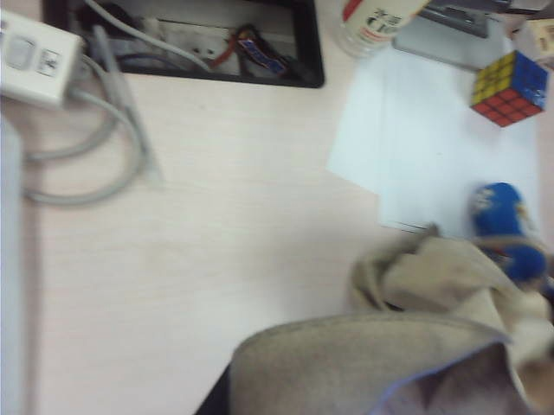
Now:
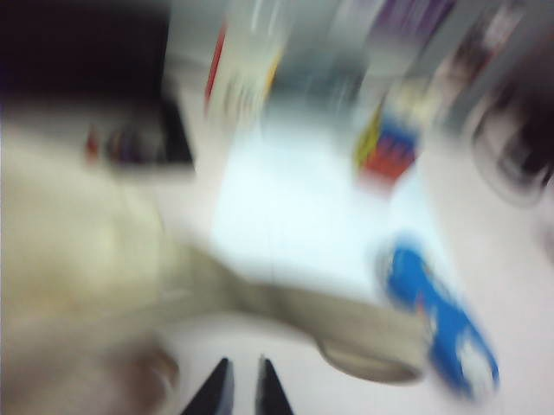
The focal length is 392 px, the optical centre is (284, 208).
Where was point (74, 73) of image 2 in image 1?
out of view
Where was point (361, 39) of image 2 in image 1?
out of view
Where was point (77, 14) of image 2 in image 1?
out of view
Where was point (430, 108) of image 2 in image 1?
out of view
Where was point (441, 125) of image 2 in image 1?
out of view
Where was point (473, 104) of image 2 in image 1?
out of view
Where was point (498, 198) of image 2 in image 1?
out of view
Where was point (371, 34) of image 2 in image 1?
out of view
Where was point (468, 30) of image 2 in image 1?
out of view
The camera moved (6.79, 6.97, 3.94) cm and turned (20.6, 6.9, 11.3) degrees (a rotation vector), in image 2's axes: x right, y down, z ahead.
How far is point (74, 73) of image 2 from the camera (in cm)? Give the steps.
Same point in image 1: out of view, so can't triangulate
Depth by eye ~ 40.8 cm
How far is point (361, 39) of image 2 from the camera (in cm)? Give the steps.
Same point in image 1: out of view, so can't triangulate
Depth by eye ~ 54.4 cm
